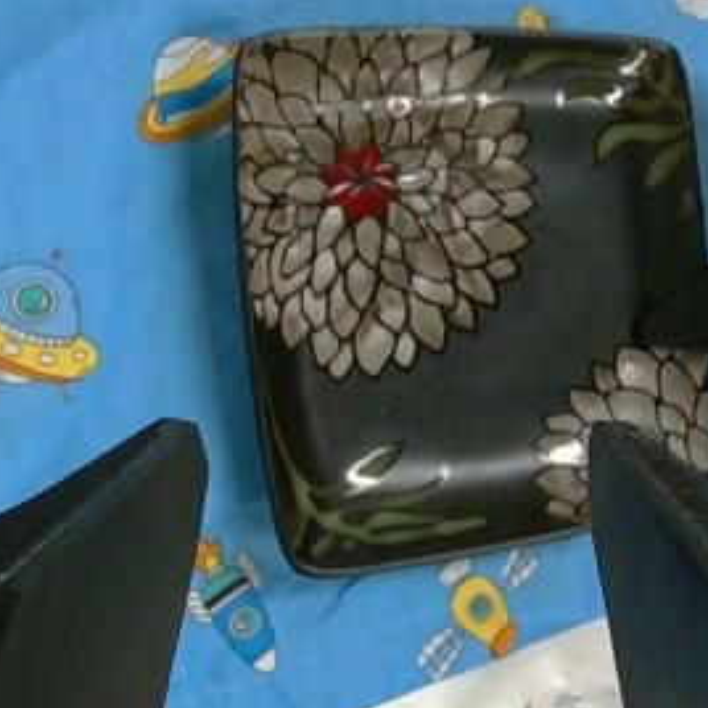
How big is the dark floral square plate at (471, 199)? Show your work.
Real size: about 20.0 cm
Edge pixels: (458, 31), (494, 545)
Size in pixels = sqrt((494 - 458)^2 + (545 - 31)^2) = 515 px
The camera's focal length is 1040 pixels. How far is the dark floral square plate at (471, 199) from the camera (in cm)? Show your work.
Distance from the camera = focal length * real size / size in pixels = 1040 * 20.0 / 515 = 40.4 cm
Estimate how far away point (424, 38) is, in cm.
39.5
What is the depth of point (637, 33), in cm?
48.4
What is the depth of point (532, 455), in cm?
41.3
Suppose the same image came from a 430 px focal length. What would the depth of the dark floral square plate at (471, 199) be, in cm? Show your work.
Distance from the camera = focal length * real size / size in pixels = 430 * 20.0 / 515 = 16.7 cm
